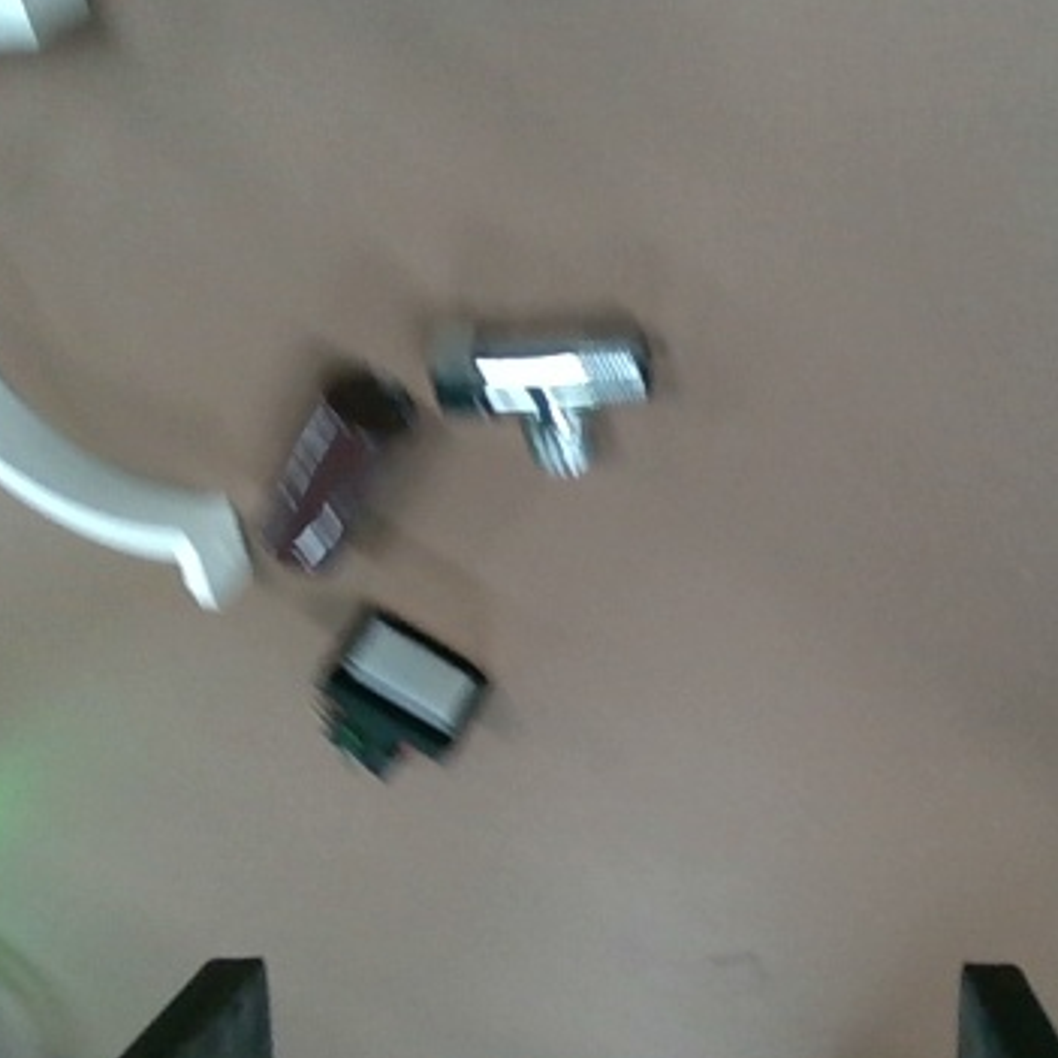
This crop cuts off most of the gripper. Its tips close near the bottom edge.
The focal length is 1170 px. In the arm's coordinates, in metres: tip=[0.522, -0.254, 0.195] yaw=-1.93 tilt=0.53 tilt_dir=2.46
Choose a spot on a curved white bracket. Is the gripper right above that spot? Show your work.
Curved white bracket: pixel (19, 1)
Where the gripper would land: (775, 417)
Error right in the picture ≈ -0.183 m
Error up in the picture ≈ 0.108 m
Picture right, in the arm's axes = (cos(yaw), sin(yaw)) = (cos(-1.93), sin(-1.93)) = (-0.352, -0.936)
Picture up, in the arm's axes = (-sin(yaw), cos(yaw)) = (0.936, -0.352)
Move = error right × picture right + error up × picture up = -0.183 × (-0.352, -0.936) + 0.108 × (0.936, -0.352) = (0.166, 0.133) m
Goal = tip + move = (0.522, -0.254) + (0.166, 0.133) = (0.688, -0.121) m
Length of the move = √(0.166² + 0.133²) = 0.213 m
Lined up (within 0.02 m)? 0.213 ≥ 0.02, so no
